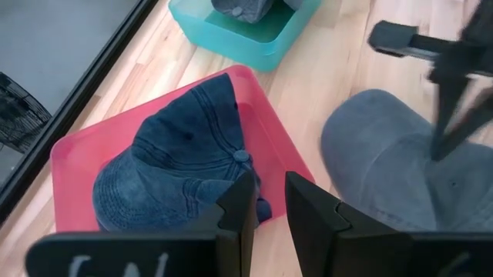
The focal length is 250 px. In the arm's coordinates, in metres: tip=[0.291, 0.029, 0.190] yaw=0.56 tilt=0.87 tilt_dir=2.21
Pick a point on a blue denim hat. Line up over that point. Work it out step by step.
Blue denim hat: at (185, 154)
Going straight down, the gripper lands at: (275, 243)
Gap right in the picture ≈ -0.089 m
Gap up in the picture ≈ 0.080 m
Picture right, in the arm's axes = (cos(yaw), sin(yaw)) = (cos(0.56), sin(0.56)) = (0.847, 0.531)
Picture up, in the arm's axes = (-sin(yaw), cos(yaw)) = (-0.531, 0.847)
Move = gap right × picture right + gap up × picture up = -0.089 × (0.847, 0.531) + 0.080 × (-0.531, 0.847) = (-0.118, 0.021) m
Goal = tip + move = (0.291, 0.029) + (-0.118, 0.021) = (0.173, 0.050) m
Distance to move = √((-0.118)² + 0.021²) = 0.120 m
Lined up already (within 0.02 m)? 0.120 ≥ 0.02, so no
